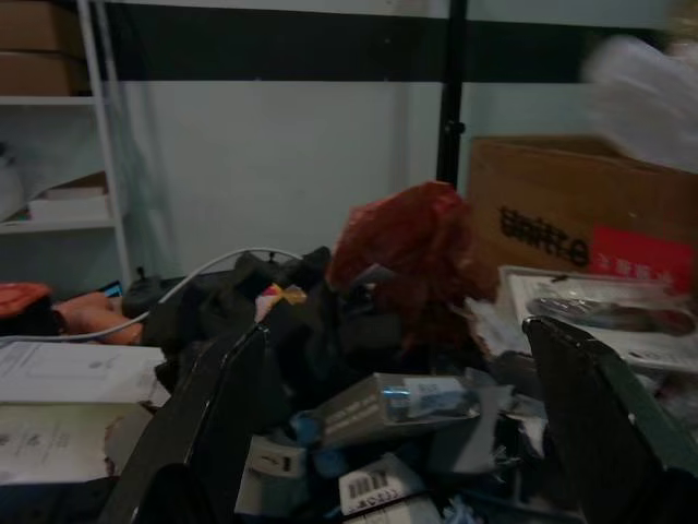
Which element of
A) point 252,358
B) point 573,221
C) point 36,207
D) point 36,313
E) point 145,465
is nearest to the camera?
point 145,465

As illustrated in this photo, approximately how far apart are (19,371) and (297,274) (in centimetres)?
18.0

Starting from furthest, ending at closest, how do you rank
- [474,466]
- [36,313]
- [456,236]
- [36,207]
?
1. [36,207]
2. [36,313]
3. [456,236]
4. [474,466]

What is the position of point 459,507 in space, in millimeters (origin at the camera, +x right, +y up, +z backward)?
(54, -133, -235)

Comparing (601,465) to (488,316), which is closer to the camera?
(601,465)

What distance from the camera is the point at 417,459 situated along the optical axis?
0.253 meters

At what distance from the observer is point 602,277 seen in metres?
0.378

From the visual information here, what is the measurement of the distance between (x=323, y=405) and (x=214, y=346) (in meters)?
0.168

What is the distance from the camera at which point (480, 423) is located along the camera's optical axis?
0.240m

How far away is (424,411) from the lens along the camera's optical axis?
0.222 metres

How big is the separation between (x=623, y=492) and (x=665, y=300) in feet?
1.128

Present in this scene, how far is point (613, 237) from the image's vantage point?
428 mm

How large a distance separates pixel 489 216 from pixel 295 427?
0.438m

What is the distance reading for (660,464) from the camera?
2.47 inches

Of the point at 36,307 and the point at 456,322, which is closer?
the point at 456,322

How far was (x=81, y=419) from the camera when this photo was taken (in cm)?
24.6

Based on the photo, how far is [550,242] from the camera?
503 mm

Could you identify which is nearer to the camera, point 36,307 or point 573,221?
point 36,307

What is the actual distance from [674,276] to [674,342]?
83 millimetres

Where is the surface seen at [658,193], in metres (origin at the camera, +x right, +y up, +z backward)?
(0.259, 0.055, -0.384)

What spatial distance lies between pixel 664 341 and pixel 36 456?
0.404 meters

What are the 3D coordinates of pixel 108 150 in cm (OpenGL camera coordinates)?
(-70.8, 30.3, -124.6)

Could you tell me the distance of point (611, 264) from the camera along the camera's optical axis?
43.2 centimetres
